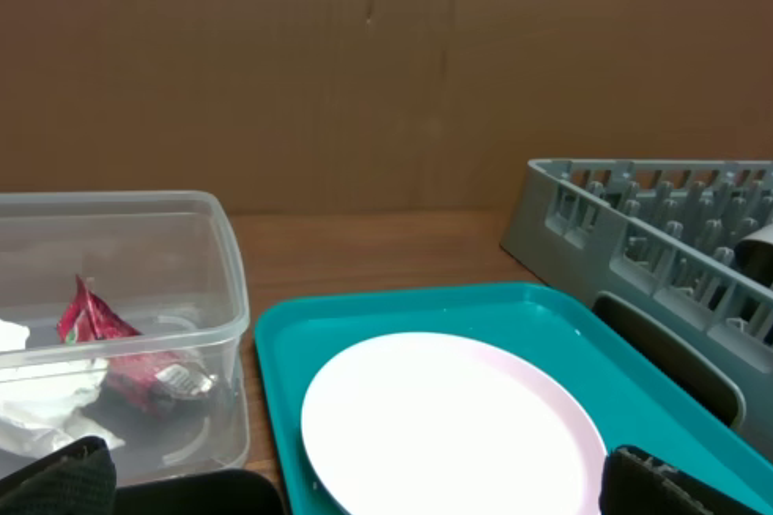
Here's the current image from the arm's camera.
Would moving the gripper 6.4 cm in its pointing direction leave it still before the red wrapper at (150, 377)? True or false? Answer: True
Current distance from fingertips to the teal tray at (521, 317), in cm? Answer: 40.5
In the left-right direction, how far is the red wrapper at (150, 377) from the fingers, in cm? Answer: left by 10.1
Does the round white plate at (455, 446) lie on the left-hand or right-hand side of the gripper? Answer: right
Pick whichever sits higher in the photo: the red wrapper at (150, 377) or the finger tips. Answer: The red wrapper at (150, 377)
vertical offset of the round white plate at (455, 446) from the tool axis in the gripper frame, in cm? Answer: down by 15.9
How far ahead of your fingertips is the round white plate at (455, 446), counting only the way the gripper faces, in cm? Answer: 17.3
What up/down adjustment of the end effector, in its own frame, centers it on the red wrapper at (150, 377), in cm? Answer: down by 7.6
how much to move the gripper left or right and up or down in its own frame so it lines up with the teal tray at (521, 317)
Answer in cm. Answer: right by 14.8, down by 16.1
